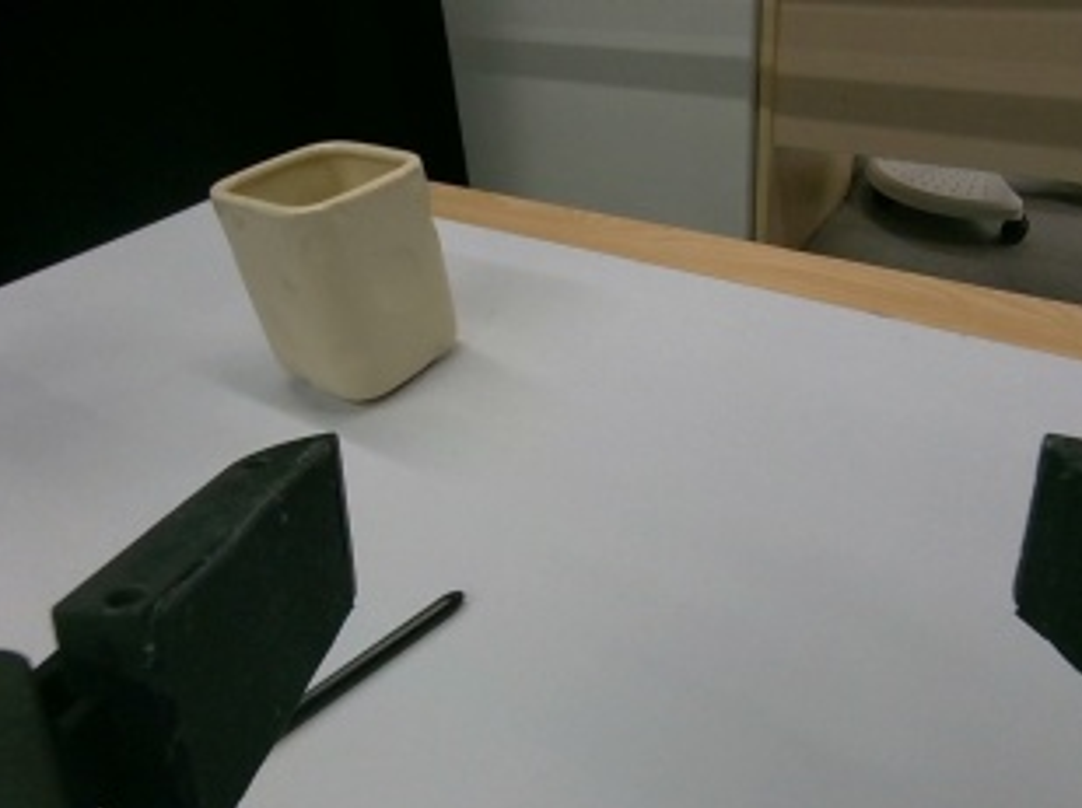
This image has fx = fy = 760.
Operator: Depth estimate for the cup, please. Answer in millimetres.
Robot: approximately 321 mm
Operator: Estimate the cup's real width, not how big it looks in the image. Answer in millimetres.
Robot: approximately 97 mm
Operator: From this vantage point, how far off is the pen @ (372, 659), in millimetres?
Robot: approximately 263 mm
